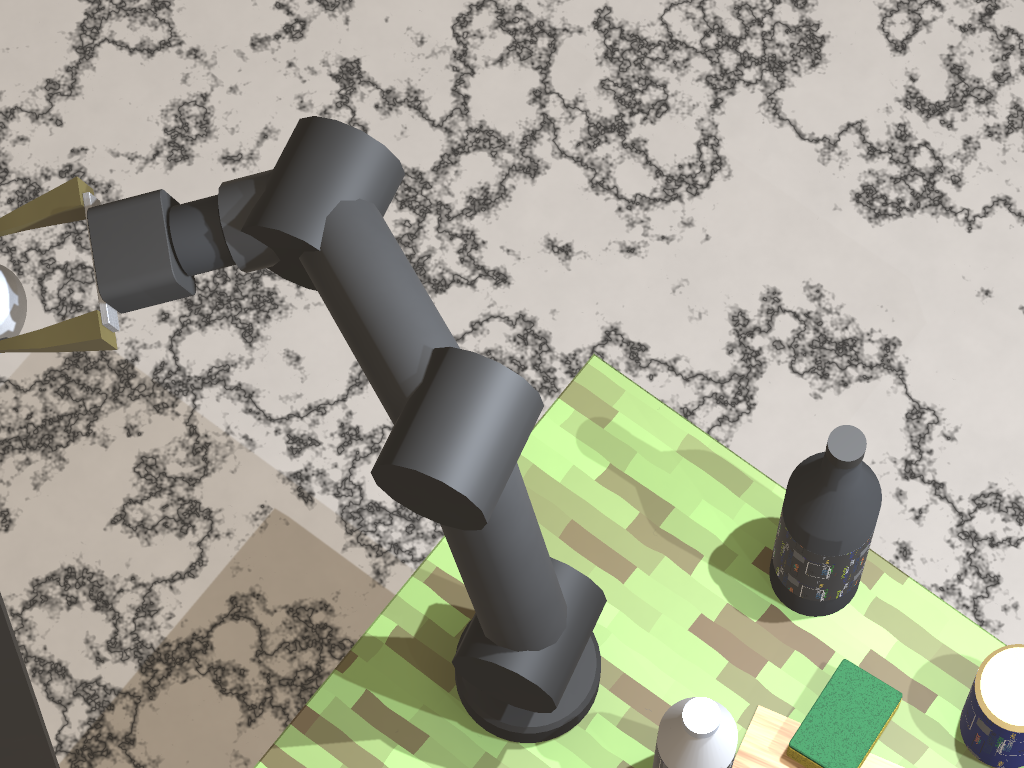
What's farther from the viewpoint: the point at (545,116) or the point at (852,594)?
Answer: the point at (545,116)
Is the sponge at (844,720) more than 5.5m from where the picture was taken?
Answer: no
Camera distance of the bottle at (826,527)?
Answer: about 3.07m
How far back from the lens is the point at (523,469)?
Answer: about 3.30m
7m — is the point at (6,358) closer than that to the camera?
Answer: yes
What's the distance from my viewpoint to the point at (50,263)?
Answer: about 4.39m
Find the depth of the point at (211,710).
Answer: about 4.19m
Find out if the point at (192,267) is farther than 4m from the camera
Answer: no
